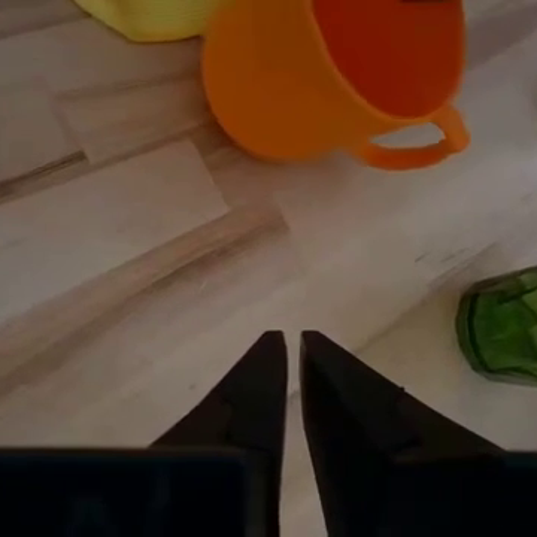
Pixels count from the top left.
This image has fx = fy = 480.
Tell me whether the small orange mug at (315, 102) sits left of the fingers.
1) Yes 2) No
2)
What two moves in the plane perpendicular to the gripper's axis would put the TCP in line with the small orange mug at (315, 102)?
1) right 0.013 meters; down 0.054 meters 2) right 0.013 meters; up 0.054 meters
2)
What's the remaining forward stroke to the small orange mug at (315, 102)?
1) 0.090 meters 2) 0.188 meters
1)
